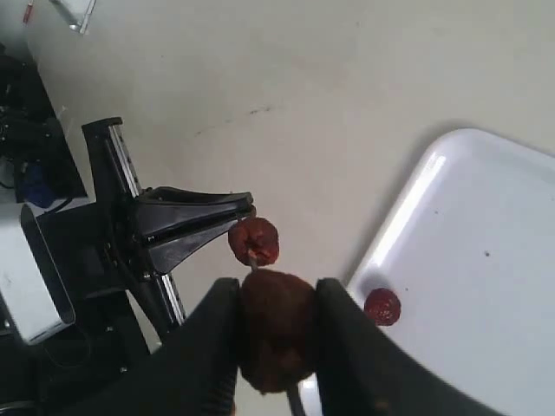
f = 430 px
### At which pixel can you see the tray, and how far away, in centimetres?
486,260, 27.5cm

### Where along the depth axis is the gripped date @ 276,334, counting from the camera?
Along the camera's viewing axis, the gripped date @ 276,334 is 10.2cm out.

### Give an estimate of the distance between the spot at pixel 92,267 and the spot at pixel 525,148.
Going straight from the spot at pixel 92,267 to the spot at pixel 525,148 covers 30.1cm.

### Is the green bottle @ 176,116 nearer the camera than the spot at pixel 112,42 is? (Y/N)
I can't answer that: there isn't a green bottle in the photo.

